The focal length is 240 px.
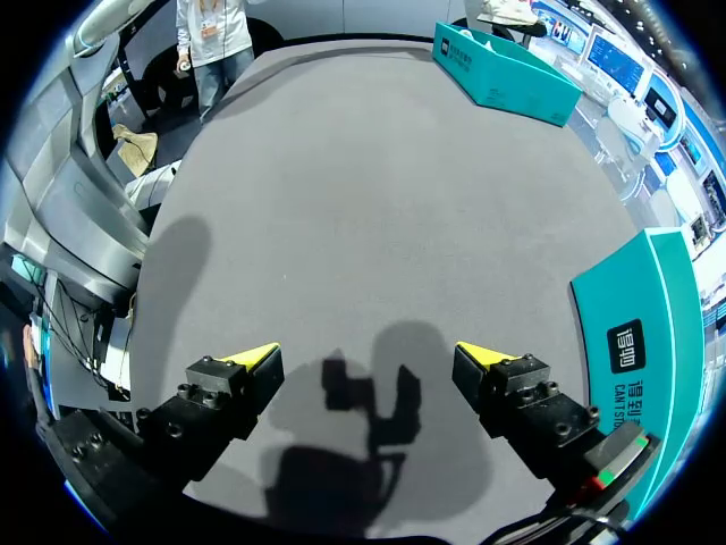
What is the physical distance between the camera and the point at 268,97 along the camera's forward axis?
1.384ft

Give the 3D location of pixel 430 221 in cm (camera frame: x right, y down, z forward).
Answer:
(7.3, -4.6, 27.2)

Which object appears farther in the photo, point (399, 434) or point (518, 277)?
point (518, 277)

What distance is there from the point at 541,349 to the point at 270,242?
0.334 m

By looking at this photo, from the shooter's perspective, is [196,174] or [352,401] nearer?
[352,401]

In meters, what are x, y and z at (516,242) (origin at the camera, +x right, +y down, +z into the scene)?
(0.188, -0.024, 0.262)

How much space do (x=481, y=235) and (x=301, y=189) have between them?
233mm

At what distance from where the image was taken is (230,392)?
2.37 inches

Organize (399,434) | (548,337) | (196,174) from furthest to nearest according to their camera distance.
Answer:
(196,174)
(548,337)
(399,434)

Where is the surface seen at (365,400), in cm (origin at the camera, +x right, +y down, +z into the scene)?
(-0.2, 12.6, 19.3)

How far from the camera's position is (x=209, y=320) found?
22.0cm

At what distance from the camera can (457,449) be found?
0.167 m

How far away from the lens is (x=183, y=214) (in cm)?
28.3

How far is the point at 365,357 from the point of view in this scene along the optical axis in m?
0.210

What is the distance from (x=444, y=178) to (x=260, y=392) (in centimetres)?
31.4

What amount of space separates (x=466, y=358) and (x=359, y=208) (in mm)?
219

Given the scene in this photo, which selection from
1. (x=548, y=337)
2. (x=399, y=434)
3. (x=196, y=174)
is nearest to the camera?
(x=399, y=434)

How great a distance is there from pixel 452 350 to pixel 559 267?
0.196 m

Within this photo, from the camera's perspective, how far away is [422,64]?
20.34 inches

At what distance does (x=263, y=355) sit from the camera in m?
0.093

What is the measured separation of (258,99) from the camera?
0.421 m

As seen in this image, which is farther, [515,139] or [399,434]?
[515,139]
